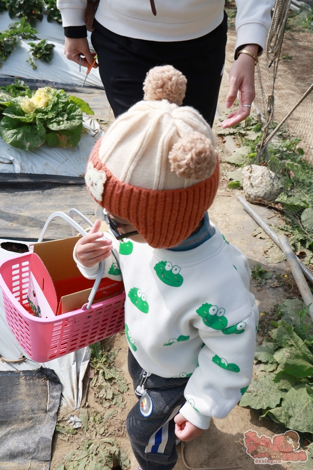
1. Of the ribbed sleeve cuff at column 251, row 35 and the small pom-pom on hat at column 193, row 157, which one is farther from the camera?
The ribbed sleeve cuff is the farther one.
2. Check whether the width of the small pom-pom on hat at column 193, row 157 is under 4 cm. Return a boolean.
false
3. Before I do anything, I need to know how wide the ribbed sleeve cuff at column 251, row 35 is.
Maybe 7 cm.
